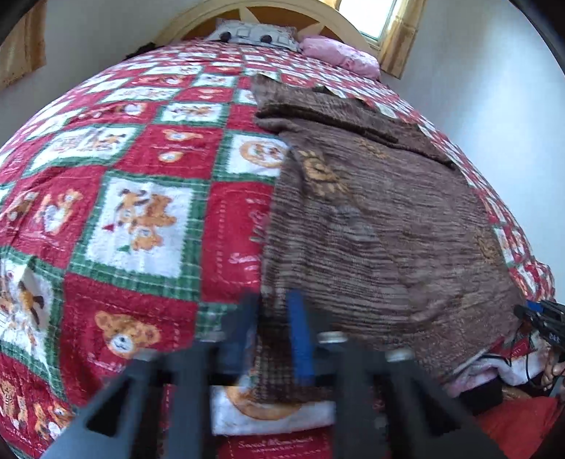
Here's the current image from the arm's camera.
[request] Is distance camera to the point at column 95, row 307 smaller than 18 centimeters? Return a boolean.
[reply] true
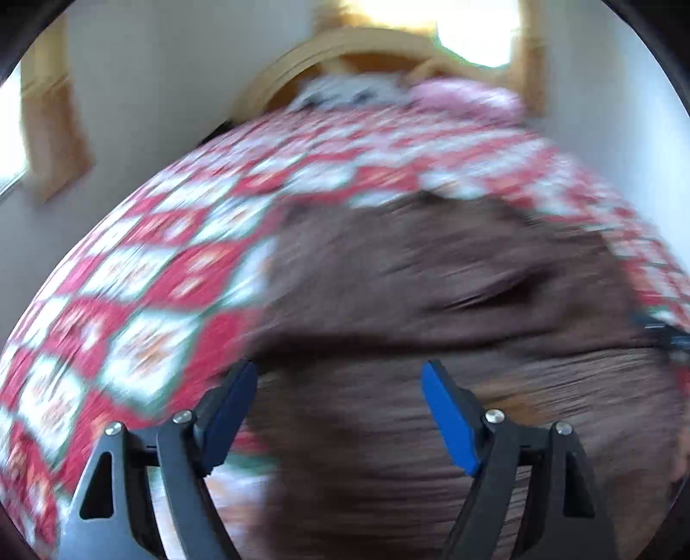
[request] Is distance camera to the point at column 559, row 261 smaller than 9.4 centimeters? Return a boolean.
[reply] false
